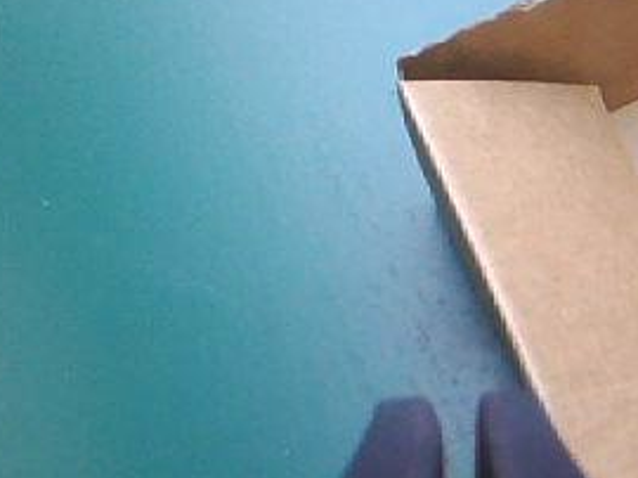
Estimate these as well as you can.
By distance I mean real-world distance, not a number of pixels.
the point at (46, 382) to the point at (454, 330) straight line	16.4 centimetres.
depth at the point at (327, 190)	48.5 centimetres.
range to the point at (173, 131)	51.0 centimetres.
the point at (190, 48) depth	52.2 centimetres.
distance the point at (173, 131) to the point at (327, 190)	7.5 centimetres.
